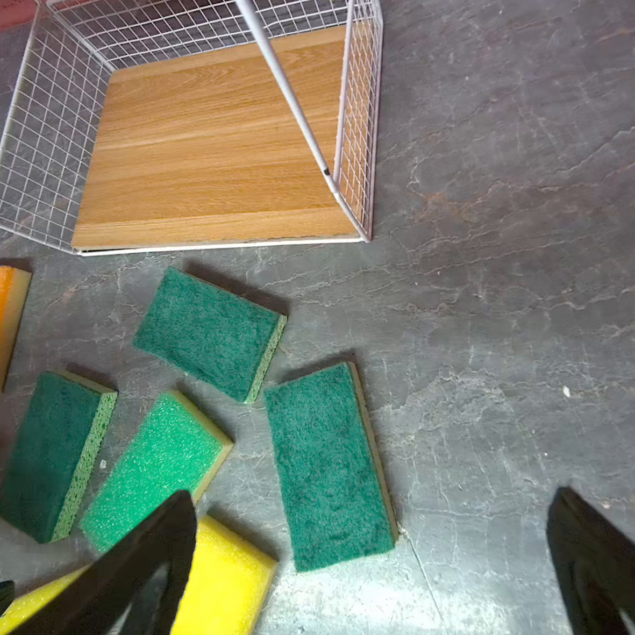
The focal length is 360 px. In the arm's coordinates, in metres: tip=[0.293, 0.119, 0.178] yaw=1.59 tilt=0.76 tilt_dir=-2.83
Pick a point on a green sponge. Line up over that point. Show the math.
Green sponge: at (328, 468)
Spot straight below the gripper: (427, 447)
Offset right in the picture ≈ -0.064 m
Offset up in the picture ≈ -0.012 m
Picture right, in the arm's axes = (cos(yaw), sin(yaw)) = (cos(1.59), sin(1.59)) = (-0.019, 1.000)
Picture up, in the arm's axes = (-sin(yaw), cos(yaw)) = (-1.000, -0.019)
Move = offset right * picture right + offset up * picture up = -0.064 * (-0.019, 1.000) + (-0.012) * (-1.000, -0.019) = (0.013, -0.064) m
Goal = tip + move = (0.293, 0.119) + (0.013, -0.064) = (0.306, 0.055) m
Distance to move = sqrt(0.013^2 + (-0.064)^2) = 0.065 m
Lined up before moving (within 0.02 m)? 0.065 >= 0.02, so no
